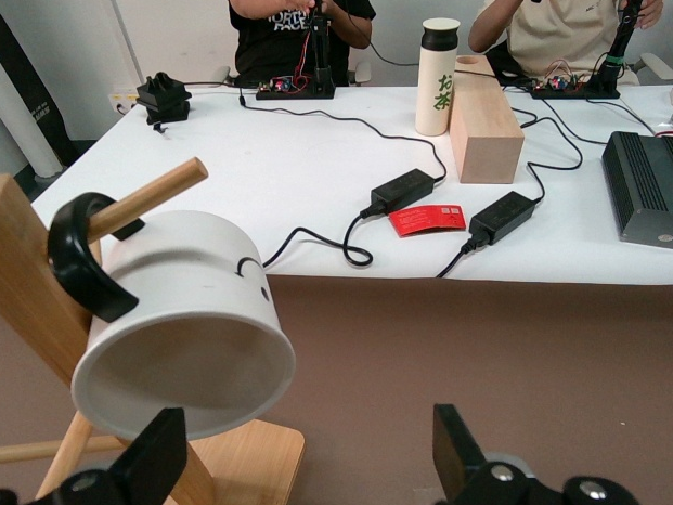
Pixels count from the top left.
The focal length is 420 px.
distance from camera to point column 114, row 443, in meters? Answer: 0.27 meters
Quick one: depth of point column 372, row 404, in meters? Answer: 0.44 meters
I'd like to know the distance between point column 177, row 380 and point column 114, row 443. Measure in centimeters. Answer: 9 centimeters
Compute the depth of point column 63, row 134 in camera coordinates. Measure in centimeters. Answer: 215 centimeters
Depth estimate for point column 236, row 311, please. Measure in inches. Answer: 7 inches
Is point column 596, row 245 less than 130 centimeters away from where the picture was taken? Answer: yes
